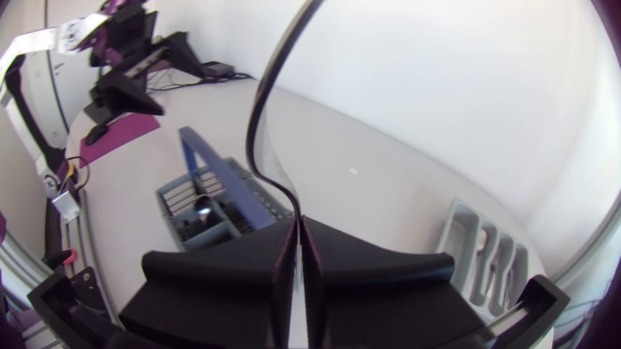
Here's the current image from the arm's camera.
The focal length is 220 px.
What is the depth value of the basket at (x=208, y=207), in centimetres? Approximately 30 cm.
What is the depth value of pixel (x=403, y=75), in centimetres? Approximately 61 cm.
What is the depth value of pixel (x=223, y=143), in centimetres? Approximately 60 cm.
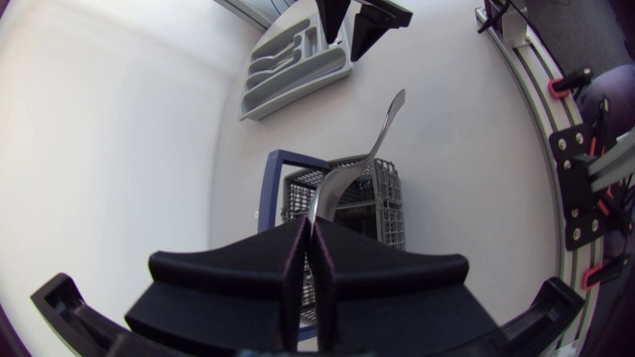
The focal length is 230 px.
What is the depth value of the basket at (x=390, y=198), in centimetres? Approximately 27 cm.
What is the depth value of pixel (x=307, y=177), in centimetres? Approximately 34 cm.
What is the depth value of pixel (x=288, y=65), in centimetres? Approximately 61 cm.
